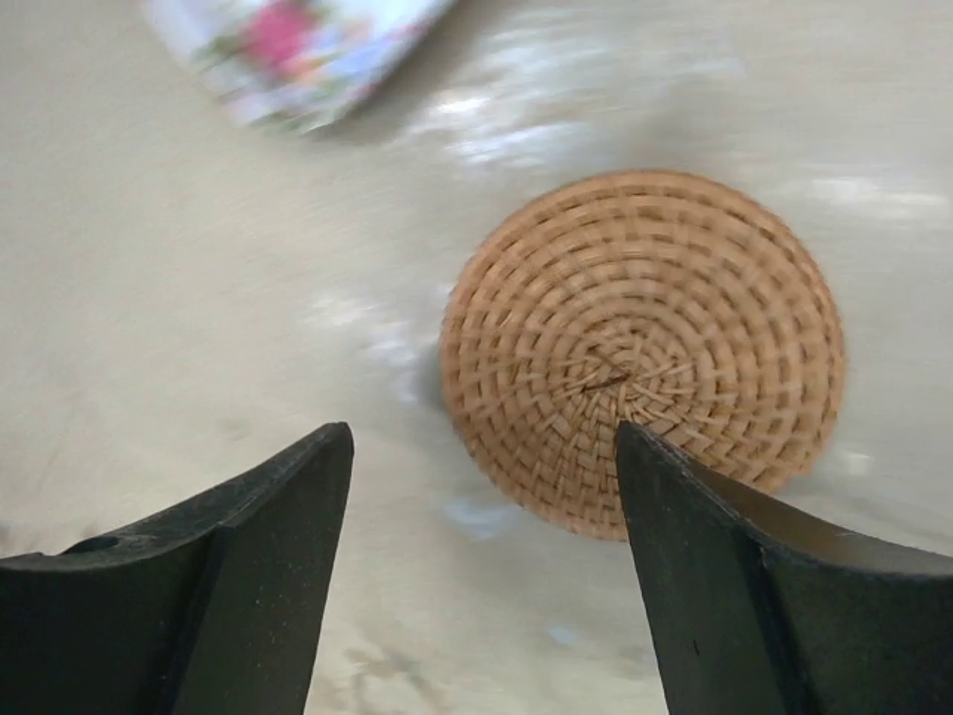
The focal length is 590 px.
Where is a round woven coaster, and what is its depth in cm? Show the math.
Pixel: (649, 298)
Endpoints: (450, 410), (826, 286)
Size in pixels = √((826 − 450)² + (410 − 286)²) = 396 px
Real size ≈ 9.8 cm
Depth = focal length × real size ÷ size in pixels = 590 × 9.8 ÷ 396 = 14.6 cm
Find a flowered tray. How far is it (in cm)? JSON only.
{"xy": [289, 66], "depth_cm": 14.7}
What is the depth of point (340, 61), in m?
0.146
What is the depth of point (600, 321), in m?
0.149
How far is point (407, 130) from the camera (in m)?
0.151
